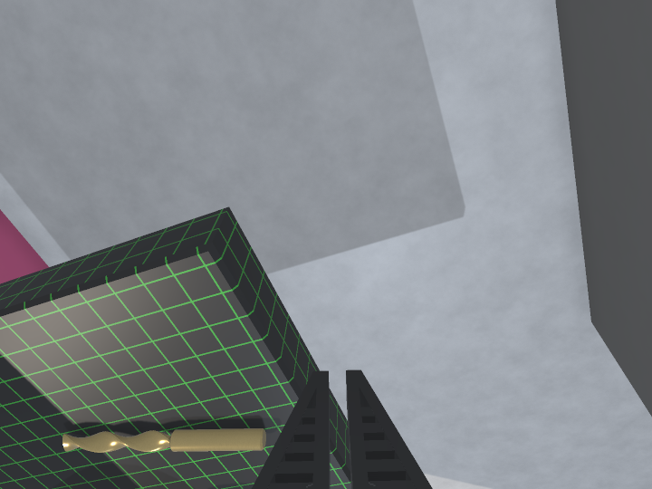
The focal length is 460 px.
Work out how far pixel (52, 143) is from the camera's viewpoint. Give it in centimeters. Roughly 81.0 centimeters
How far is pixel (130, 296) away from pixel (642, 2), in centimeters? Roughly 53.2 centimeters
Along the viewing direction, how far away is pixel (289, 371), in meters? Roughly 0.193 meters
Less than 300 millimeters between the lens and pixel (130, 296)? Yes
